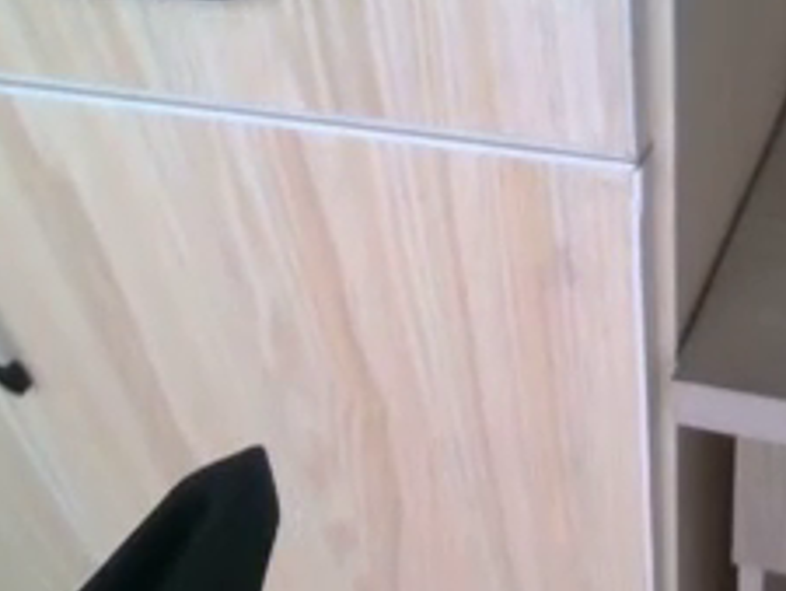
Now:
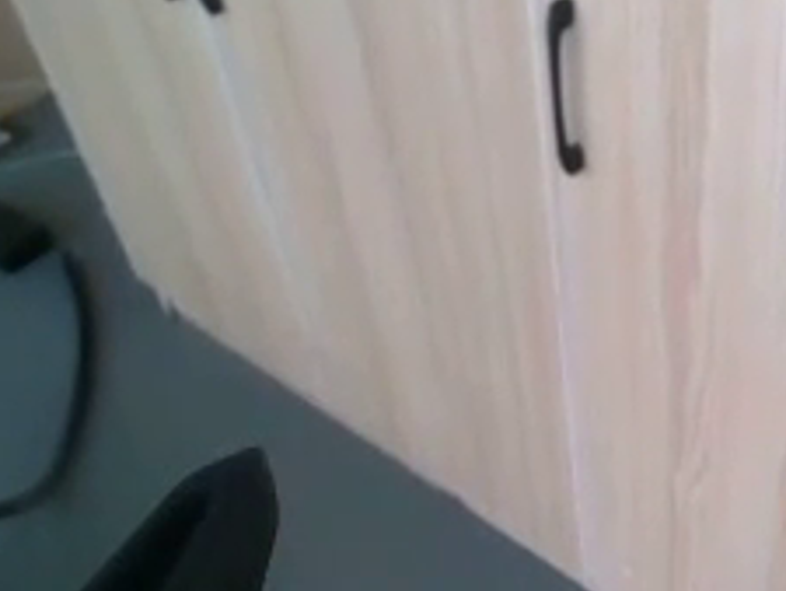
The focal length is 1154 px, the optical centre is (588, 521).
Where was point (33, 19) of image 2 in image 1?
out of view
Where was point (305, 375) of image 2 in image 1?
out of view
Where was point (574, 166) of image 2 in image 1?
[19, 384]
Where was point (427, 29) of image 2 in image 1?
out of view
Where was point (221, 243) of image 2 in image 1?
out of view
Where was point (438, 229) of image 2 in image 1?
out of view
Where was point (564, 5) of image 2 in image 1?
out of view
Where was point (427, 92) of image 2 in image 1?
out of view
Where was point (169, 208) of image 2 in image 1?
out of view
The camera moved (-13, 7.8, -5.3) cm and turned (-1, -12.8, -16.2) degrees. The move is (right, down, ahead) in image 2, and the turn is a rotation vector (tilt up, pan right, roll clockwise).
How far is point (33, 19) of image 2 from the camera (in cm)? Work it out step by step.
In image 1: out of view, so can't triangulate
Estimated depth ~ 112.2 cm
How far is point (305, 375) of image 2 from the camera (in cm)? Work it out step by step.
In image 1: out of view, so can't triangulate
Estimated depth ~ 123.7 cm
